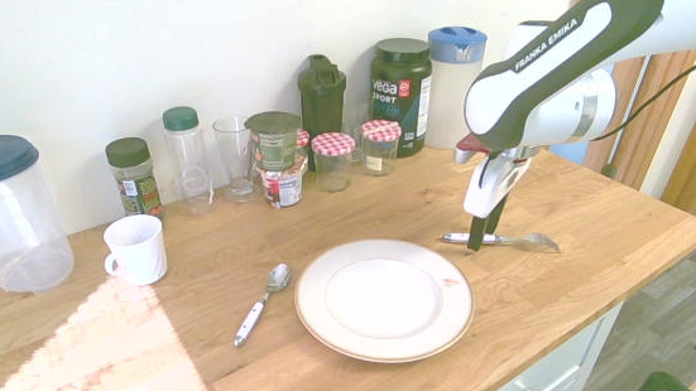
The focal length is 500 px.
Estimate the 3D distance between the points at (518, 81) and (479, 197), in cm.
20.3
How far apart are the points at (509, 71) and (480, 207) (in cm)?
21.5
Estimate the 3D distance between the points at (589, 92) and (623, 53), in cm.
13.2
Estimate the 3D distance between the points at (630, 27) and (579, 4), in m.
0.06
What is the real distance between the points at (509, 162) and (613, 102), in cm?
15.9
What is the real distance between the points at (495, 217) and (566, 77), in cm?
38.8
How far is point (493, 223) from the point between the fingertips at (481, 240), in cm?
3.6
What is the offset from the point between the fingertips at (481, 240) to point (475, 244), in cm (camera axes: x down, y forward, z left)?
0.6, -3.8, 2.2
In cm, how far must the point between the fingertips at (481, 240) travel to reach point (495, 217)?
4.5
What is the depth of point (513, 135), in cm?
56.3
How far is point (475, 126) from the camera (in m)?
0.59
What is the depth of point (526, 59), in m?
0.51
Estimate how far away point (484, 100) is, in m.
0.57
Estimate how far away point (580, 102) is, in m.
0.56
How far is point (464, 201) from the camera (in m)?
0.71
